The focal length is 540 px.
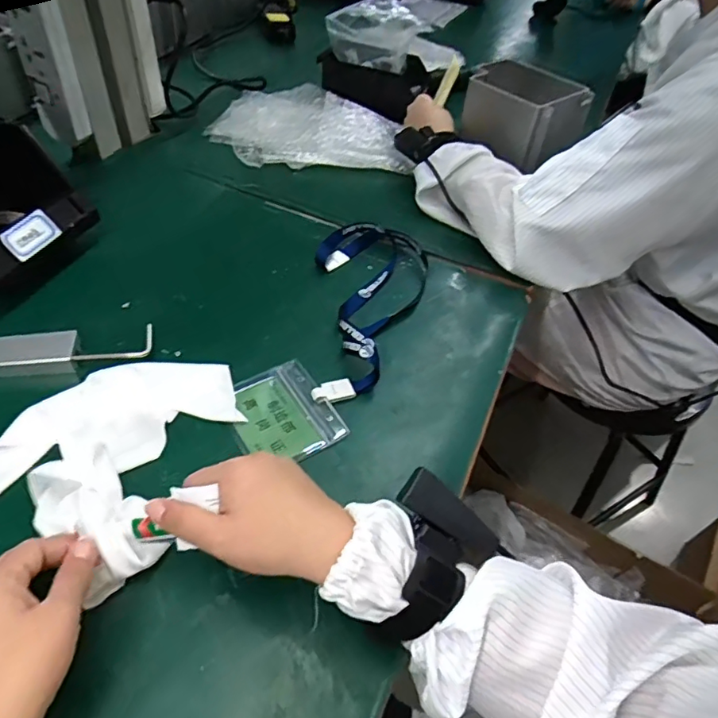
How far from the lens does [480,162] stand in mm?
668

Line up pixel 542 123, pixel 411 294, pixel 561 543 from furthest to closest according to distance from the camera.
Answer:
pixel 561 543 → pixel 542 123 → pixel 411 294

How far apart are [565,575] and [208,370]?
0.329 metres

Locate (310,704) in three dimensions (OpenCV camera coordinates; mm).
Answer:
(-29, 211, 330)

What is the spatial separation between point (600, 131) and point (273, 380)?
1.393 ft

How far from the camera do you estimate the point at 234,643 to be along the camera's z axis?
13.71 inches

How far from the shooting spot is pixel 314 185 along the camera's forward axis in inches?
28.46

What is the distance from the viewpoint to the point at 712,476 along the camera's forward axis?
1.233m

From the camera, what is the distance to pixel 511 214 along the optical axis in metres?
0.601

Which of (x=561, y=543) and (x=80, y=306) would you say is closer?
(x=80, y=306)

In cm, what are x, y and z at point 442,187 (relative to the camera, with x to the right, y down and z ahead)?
(10.4, -21.4, 67.2)

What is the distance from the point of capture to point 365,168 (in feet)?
2.439

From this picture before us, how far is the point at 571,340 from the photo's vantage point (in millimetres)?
796

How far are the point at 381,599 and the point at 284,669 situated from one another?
0.298 ft

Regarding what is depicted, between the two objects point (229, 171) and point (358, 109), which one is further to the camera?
point (358, 109)

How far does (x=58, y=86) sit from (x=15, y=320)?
295 millimetres

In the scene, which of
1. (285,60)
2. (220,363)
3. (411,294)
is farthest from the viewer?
(285,60)

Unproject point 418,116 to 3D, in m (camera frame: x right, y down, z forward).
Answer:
(0.085, -0.347, 0.772)

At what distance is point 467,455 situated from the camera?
45.5cm

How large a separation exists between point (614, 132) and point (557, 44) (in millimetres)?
937

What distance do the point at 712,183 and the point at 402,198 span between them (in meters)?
0.338

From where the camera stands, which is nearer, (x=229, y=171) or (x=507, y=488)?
(x=229, y=171)

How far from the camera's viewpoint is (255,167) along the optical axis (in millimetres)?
734
